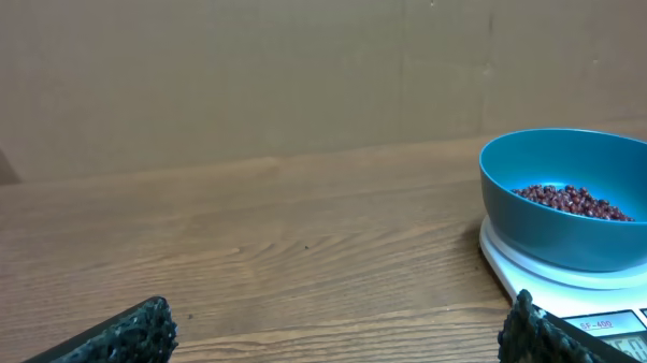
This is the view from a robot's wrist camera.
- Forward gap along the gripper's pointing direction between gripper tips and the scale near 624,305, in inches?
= 5.2
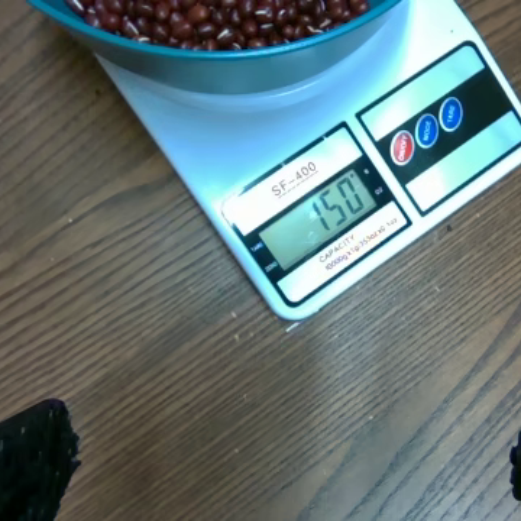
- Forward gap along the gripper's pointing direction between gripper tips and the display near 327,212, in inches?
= 5.0
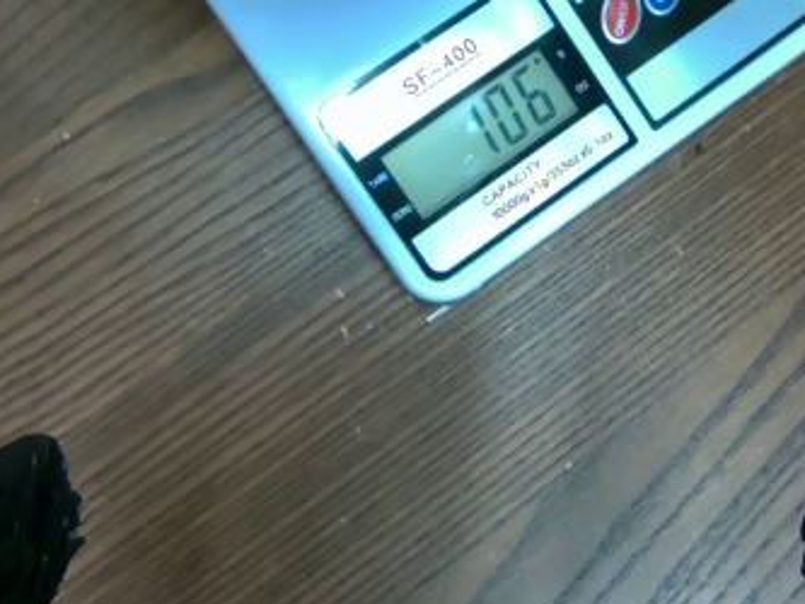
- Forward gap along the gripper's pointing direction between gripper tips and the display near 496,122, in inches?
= 5.0
